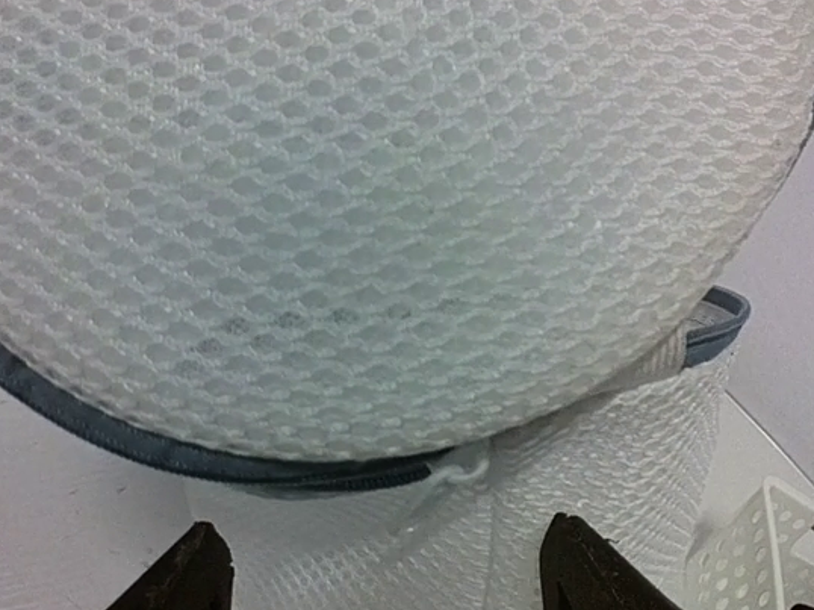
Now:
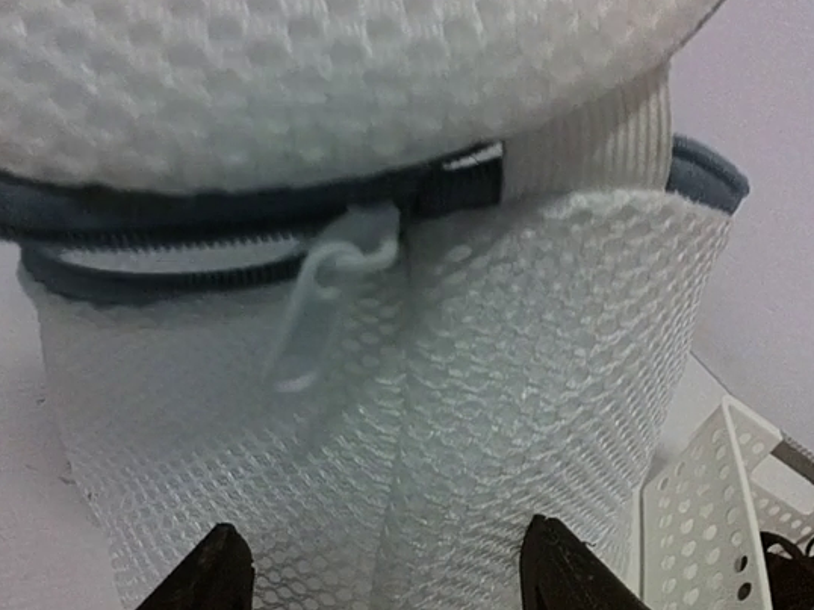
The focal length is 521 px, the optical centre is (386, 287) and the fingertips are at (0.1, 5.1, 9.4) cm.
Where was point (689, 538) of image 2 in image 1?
[722, 595]
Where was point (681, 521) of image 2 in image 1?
[717, 580]
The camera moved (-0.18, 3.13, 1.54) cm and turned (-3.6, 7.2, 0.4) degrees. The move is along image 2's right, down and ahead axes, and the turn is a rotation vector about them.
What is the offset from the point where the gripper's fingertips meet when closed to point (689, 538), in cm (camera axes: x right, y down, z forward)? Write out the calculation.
In image 1: (722, 595)
Lens distortion: too large to triangulate
Depth ≈ 21.4 cm
Right of the camera ≈ 15.5 cm
Down from the camera ≈ 12.8 cm
Offset = (right, down, depth) - fingertips = (15.5, 12.8, 21.4) - (0.1, 5.1, 9.4) = (15.4, 7.7, 12.0) cm
Is that point where the fingertips would close? no
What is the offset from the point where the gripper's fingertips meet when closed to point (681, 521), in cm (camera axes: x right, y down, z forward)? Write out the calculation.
In image 1: (717, 580)
Lens distortion: too large to triangulate
Depth ≈ 22.8 cm
Right of the camera ≈ 15.7 cm
Down from the camera ≈ 12.5 cm
Offset = (right, down, depth) - fingertips = (15.7, 12.5, 22.8) - (0.1, 5.1, 9.4) = (15.6, 7.4, 13.4) cm
Is that point where the fingertips would close? no
